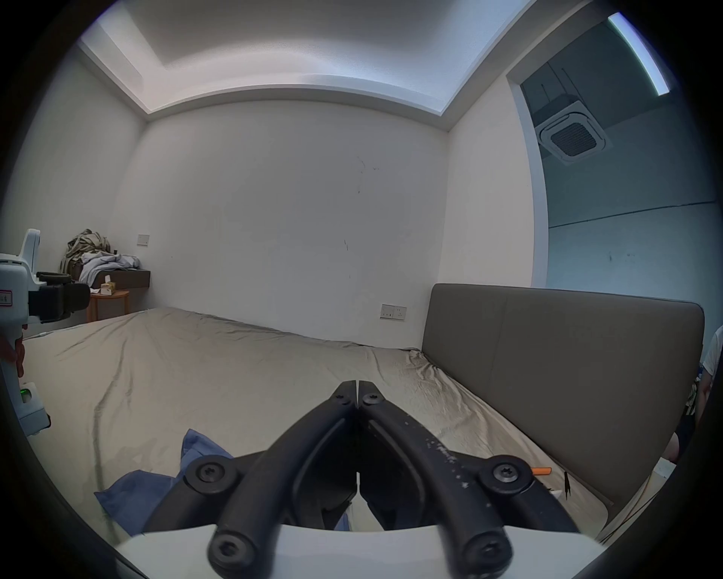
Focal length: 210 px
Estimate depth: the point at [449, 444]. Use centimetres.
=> The camera is 48.9 centimetres from the point at [449, 444].
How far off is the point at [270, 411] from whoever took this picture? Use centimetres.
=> Roughly 53.7 centimetres from the viewpoint.
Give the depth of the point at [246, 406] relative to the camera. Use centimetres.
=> About 52.5 centimetres.
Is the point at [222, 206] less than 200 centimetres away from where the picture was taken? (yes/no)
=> Yes.
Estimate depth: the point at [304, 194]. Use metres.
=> About 1.350 metres.
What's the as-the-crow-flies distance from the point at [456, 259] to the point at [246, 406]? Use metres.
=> The distance is about 1.321 metres.
